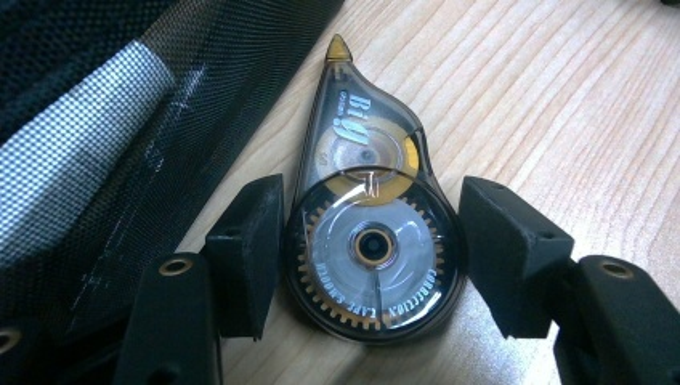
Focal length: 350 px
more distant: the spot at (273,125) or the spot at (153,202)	the spot at (273,125)
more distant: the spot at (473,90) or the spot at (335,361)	the spot at (473,90)
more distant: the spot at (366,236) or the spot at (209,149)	the spot at (209,149)
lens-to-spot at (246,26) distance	9.5 centimetres
